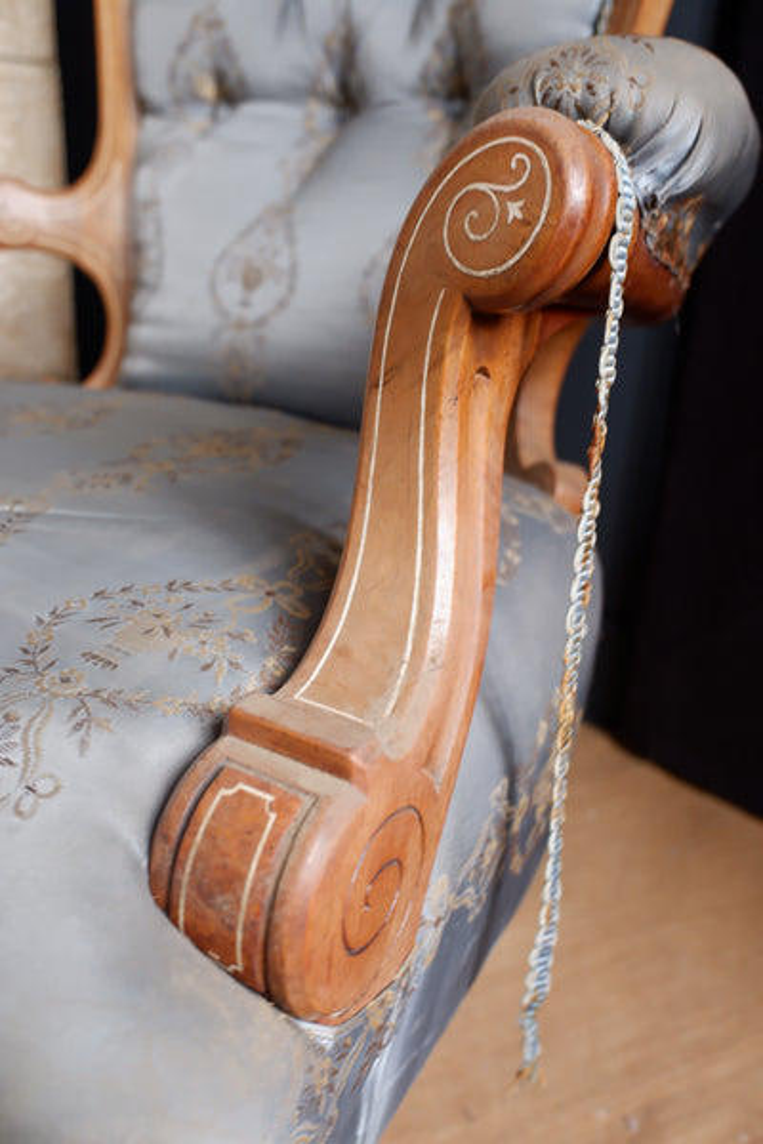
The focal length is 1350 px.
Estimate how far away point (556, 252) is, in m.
0.42
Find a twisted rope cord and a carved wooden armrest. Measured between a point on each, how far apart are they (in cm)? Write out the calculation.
Twisted rope cord: pixel (580, 616), depth ≈ 48.6 cm
Carved wooden armrest: pixel (403, 597), depth ≈ 45.8 cm
Offset across the image ≈ 6.5 cm
Depth offset = 48.6 − 45.8 = 2.8 cm
Straight-line distance = √(offset across the image² + depth offset²) = √(6.5² + 2.8²) = 7.1 cm
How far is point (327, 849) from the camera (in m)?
0.40
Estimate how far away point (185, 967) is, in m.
0.41
